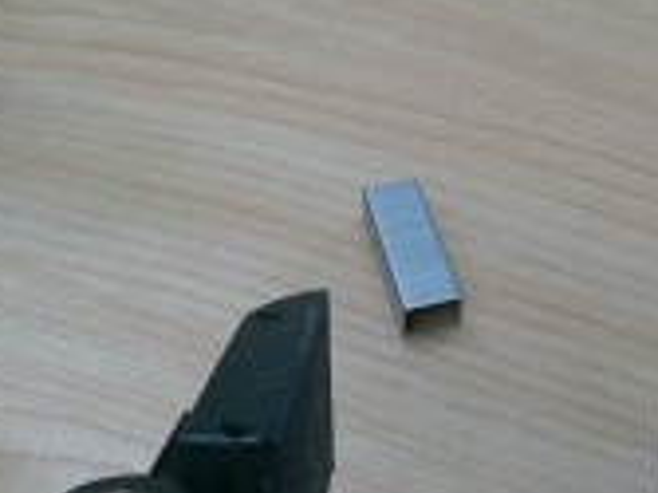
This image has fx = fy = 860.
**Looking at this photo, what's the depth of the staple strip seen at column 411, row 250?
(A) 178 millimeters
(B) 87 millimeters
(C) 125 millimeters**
(A) 178 millimeters

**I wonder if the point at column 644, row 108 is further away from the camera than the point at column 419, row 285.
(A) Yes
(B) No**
(A) Yes

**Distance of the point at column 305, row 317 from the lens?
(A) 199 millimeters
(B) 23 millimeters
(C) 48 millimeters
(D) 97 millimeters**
(D) 97 millimeters

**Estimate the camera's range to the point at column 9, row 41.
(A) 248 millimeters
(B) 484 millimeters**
(A) 248 millimeters

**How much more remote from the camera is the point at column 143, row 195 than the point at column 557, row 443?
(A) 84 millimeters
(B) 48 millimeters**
(B) 48 millimeters

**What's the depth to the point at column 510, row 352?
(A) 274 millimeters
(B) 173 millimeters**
(B) 173 millimeters

